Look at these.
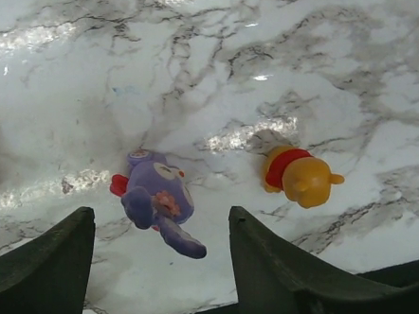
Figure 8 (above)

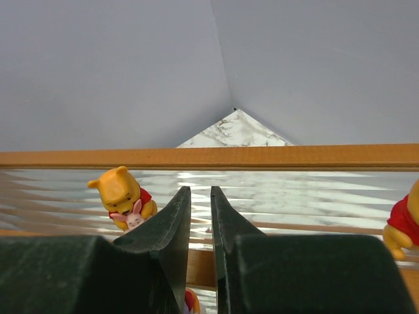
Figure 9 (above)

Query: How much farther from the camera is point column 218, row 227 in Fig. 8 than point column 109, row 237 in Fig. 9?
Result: 52 millimetres
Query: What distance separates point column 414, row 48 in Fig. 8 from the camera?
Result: 223 millimetres
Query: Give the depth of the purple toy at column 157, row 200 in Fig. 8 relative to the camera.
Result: 159 millimetres
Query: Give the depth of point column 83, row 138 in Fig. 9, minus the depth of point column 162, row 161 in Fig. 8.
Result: 331 millimetres
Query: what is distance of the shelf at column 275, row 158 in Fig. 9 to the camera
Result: 185 millimetres
